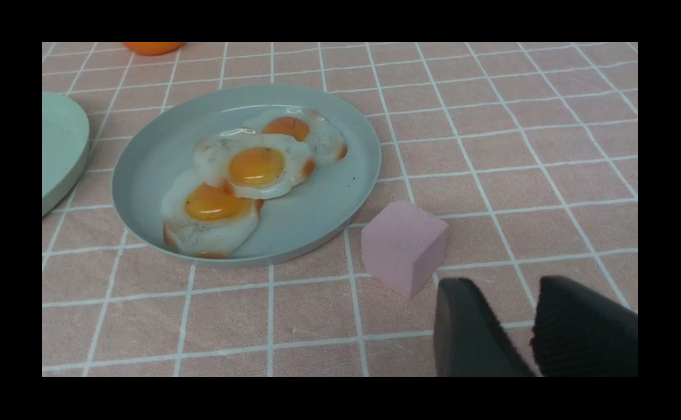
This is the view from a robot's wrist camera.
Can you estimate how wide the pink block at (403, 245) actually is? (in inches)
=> 1.9 inches
